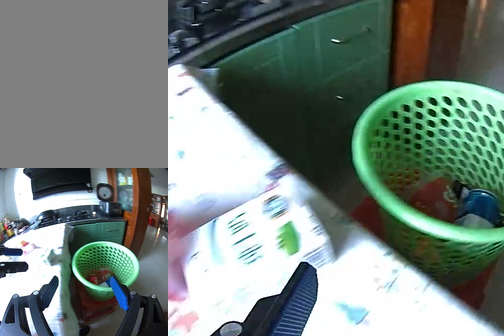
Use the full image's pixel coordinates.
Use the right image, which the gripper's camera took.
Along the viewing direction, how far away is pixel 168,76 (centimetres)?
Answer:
Around 52.8 centimetres.
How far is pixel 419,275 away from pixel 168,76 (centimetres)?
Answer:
Around 56.5 centimetres.
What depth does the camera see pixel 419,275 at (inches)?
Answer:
Around 8.9 inches.
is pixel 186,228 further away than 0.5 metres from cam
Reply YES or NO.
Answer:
NO.
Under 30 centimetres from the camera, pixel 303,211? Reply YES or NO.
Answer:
YES.
